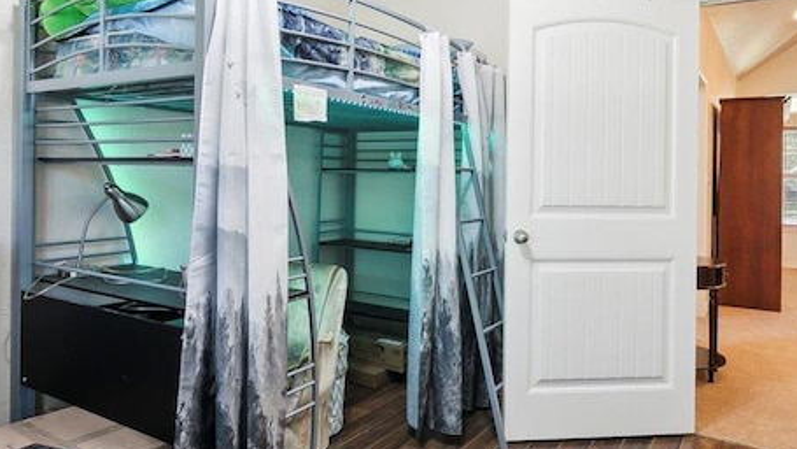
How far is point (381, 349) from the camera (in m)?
3.273
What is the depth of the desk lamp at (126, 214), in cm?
197.6
